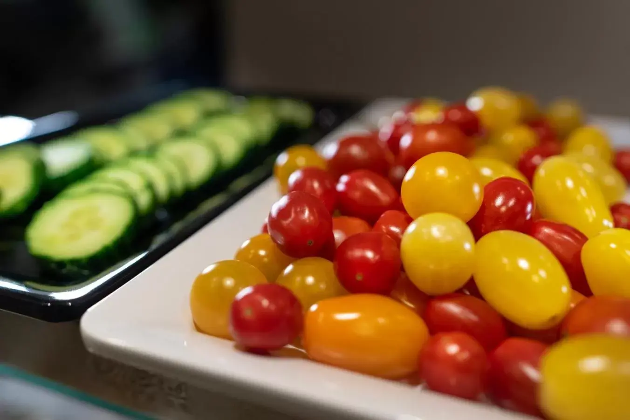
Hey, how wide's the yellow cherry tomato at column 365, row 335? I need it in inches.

Probably around 0.9 inches.

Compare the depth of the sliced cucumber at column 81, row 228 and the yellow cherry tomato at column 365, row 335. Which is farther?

The sliced cucumber is further away.

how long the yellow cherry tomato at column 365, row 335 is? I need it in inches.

Somewhere around 1.4 inches.

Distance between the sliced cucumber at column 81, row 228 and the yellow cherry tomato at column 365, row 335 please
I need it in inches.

About 5.4 inches, straight-line.

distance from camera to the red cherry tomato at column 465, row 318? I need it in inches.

About 10.5 inches.

